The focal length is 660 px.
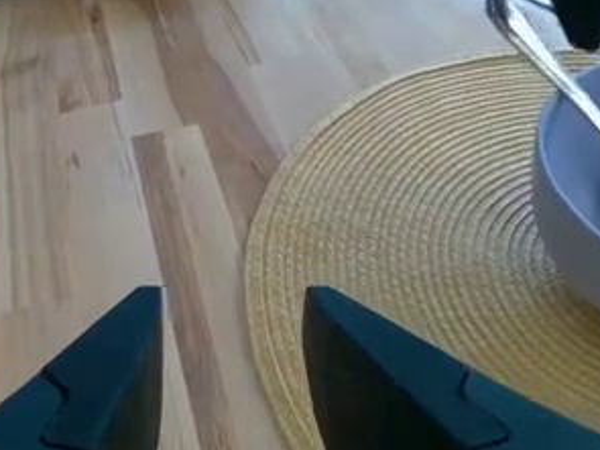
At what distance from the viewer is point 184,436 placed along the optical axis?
0.904 feet

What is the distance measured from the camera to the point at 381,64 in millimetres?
445

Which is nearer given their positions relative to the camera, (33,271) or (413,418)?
(413,418)

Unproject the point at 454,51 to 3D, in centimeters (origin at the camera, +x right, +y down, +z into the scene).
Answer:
(9.9, -11.3, 45.3)

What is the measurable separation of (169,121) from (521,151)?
0.20m

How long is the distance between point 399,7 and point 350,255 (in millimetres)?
231

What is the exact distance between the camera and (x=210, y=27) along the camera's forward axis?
1.553 ft

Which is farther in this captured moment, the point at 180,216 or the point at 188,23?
the point at 188,23

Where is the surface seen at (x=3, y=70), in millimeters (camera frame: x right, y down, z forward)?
(-211, -110, 440)

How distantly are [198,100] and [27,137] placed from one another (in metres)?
0.11

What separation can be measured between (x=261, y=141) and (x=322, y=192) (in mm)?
54

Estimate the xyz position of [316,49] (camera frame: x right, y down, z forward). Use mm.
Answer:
(10, -119, 455)

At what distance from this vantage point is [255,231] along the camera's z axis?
1.142ft

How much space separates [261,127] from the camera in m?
0.40

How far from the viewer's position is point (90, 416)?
6.2cm

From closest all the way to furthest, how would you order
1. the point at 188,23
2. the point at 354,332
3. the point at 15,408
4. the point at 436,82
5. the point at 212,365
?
1. the point at 15,408
2. the point at 354,332
3. the point at 212,365
4. the point at 436,82
5. the point at 188,23

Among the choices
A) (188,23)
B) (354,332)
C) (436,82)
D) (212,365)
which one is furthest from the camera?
(188,23)

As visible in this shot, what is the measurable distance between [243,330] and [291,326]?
0.074 feet

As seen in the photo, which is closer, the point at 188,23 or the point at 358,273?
the point at 358,273

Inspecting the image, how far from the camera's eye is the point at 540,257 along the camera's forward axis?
1.125 feet

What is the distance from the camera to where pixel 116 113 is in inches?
16.13

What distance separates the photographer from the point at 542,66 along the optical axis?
30.8 cm

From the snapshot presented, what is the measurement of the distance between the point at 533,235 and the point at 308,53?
0.19m
